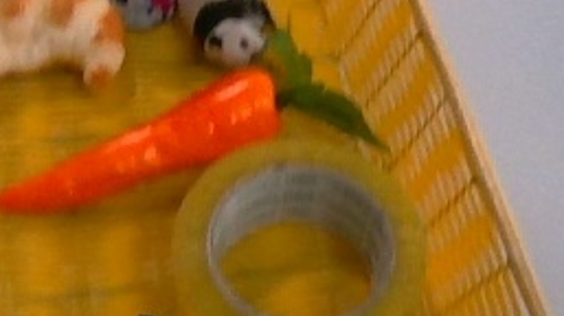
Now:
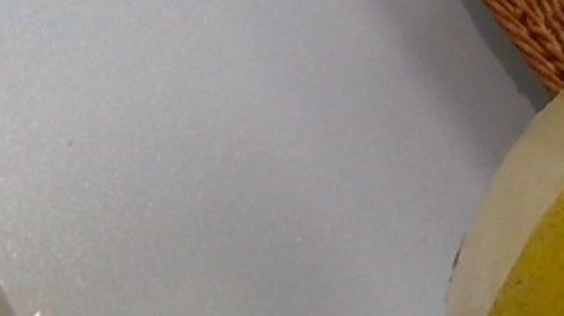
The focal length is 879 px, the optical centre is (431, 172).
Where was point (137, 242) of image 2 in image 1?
[504, 52]
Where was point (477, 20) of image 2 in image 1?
out of view
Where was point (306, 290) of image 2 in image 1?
out of view
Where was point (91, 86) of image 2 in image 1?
out of view
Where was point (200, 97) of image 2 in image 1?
out of view
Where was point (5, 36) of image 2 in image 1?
out of view
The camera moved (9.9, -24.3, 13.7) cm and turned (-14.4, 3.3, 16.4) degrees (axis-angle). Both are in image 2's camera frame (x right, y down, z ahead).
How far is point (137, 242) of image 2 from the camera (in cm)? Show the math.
In image 1: (504, 52)
Lens distortion: small
Corrected for the turn = (504, 52) rotated by (14.4, -3.3, -16.4) degrees = (385, -193)
Parallax in y = -193 - 242 = -435 px
Pixels from centre = -193 - 172 = -365 px
Depth = (focal length * move down - pixels from centre * move ahead) / parallax = (879 * (-24.3) - (-365) * 13.7) / (-435) = (-21359.7 - (-5000.5)) / (-435) = -16359.2 / (-435) = 37.6 cm
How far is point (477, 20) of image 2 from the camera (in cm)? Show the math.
In image 1: out of view, so can't triangulate
Estimated depth ≈ 43.4 cm
